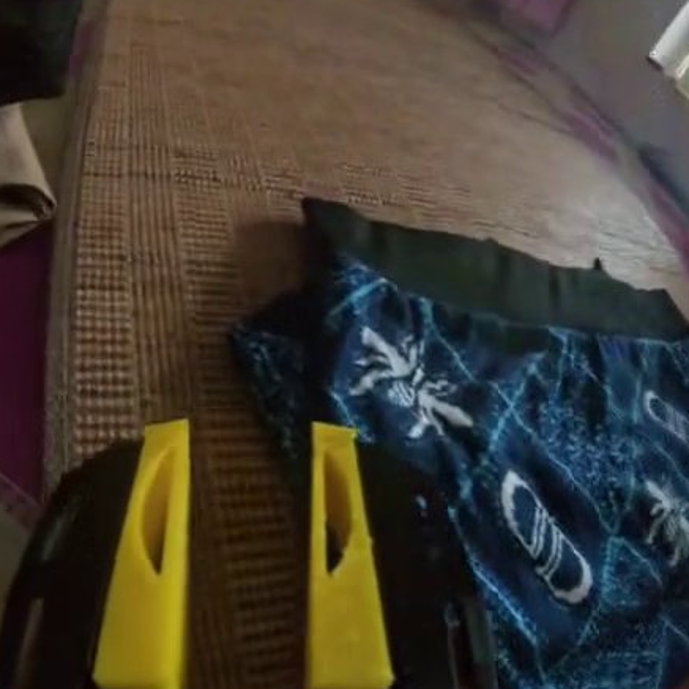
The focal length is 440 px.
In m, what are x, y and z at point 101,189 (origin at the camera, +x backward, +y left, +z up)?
(-0.315, 0.188, 0.132)

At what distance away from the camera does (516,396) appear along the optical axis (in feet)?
1.175

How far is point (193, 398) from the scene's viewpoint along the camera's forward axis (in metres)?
0.254

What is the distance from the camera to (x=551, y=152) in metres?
0.850

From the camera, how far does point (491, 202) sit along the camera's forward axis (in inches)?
22.39

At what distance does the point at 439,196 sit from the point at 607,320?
0.804 feet

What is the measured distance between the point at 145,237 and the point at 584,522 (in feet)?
1.342

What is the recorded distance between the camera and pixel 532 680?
231mm

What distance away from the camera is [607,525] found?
329mm

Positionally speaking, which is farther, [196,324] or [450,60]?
[450,60]

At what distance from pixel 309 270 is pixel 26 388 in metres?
0.226

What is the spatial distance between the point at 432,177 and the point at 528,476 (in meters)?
0.374

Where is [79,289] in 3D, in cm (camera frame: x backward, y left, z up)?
(-25.9, 17.2, 4.2)

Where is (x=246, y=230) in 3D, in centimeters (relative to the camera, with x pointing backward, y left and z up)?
(-35.1, 7.6, 9.3)

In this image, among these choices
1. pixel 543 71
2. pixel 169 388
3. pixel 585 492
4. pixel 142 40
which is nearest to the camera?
pixel 169 388

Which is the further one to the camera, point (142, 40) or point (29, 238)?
point (142, 40)

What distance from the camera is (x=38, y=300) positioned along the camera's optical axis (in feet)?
0.844

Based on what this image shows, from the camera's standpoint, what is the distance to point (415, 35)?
39.97 inches

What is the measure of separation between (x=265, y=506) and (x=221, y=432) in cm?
5.1

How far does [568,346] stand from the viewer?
0.427m

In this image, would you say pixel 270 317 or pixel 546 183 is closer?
pixel 270 317

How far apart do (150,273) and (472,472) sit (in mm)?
262

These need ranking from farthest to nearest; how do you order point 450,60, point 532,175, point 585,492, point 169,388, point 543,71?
point 543,71 > point 450,60 > point 532,175 > point 585,492 > point 169,388
